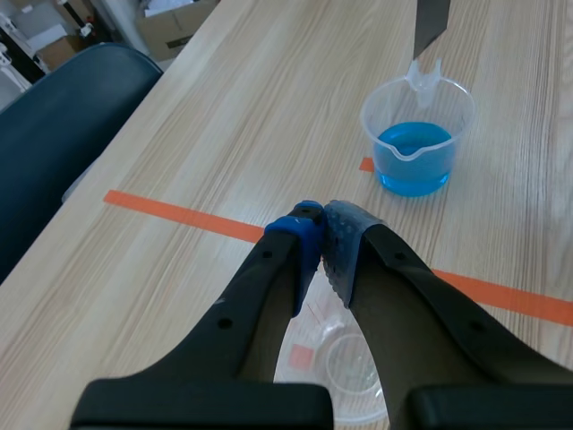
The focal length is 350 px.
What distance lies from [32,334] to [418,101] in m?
0.477

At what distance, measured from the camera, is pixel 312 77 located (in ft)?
1.640

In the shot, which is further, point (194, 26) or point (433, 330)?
point (194, 26)

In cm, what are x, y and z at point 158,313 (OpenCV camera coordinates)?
(-13.5, 9.5, 35.9)

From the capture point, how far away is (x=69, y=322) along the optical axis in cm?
38.1

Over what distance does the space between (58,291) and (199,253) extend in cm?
17.8

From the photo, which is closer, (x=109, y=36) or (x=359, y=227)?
(x=359, y=227)

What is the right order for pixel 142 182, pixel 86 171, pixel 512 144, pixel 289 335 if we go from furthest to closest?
pixel 86 171 > pixel 142 182 > pixel 512 144 > pixel 289 335

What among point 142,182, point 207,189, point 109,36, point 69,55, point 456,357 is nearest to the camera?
point 456,357

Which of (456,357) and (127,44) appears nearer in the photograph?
(456,357)

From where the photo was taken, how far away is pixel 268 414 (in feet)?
0.138

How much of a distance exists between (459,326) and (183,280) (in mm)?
343

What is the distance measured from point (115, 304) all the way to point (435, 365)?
0.384 meters

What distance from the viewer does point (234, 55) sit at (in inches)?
22.89

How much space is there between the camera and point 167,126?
1.708 feet

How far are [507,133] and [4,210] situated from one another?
652 mm

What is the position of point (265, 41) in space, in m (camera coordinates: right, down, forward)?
(-0.040, -0.298, 0.580)

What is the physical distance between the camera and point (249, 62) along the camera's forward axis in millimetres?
559

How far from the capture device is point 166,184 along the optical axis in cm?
45.7

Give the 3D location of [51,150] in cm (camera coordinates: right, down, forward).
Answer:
(-36.7, -11.0, 53.7)

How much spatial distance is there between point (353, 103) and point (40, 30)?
89.42 inches

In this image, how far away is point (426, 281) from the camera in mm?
78

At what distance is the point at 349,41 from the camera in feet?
1.719
